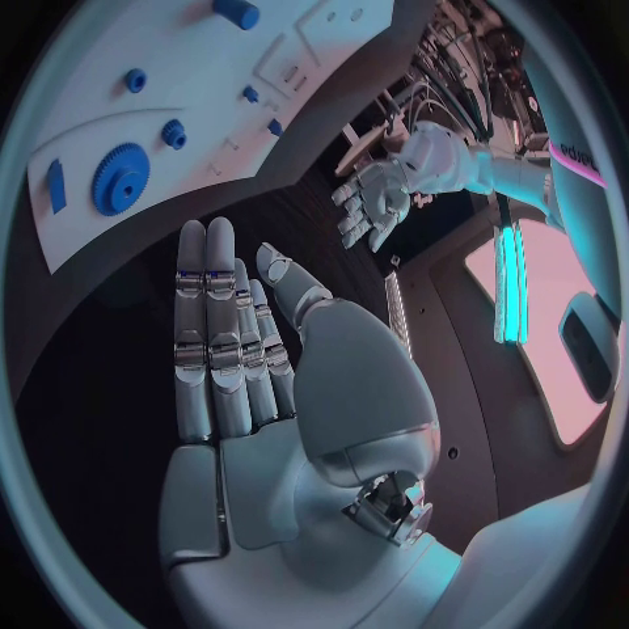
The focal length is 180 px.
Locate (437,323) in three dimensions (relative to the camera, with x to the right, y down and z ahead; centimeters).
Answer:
(138.3, 7.3, 162.7)

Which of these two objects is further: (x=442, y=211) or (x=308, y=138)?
(x=442, y=211)

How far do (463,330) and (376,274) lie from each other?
57.31 inches

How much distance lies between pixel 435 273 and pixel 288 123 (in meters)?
2.520

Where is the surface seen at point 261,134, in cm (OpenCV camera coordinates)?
(-8.5, -25.6, 24.4)

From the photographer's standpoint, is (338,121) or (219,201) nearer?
(219,201)

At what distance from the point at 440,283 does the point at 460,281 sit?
26.4 centimetres

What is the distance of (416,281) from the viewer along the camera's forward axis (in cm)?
226.4

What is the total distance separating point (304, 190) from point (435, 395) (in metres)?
2.020

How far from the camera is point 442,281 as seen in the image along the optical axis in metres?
1.893

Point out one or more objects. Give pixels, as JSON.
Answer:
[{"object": "gear", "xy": [119, 180]}]

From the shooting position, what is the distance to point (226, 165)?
0.793ft

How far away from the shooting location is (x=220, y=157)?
0.213m

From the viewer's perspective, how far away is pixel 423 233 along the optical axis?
239.6cm

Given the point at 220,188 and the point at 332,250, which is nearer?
the point at 220,188

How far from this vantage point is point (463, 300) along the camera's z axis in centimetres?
150.7

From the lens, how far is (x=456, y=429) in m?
0.952

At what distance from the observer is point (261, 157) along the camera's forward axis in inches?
12.44
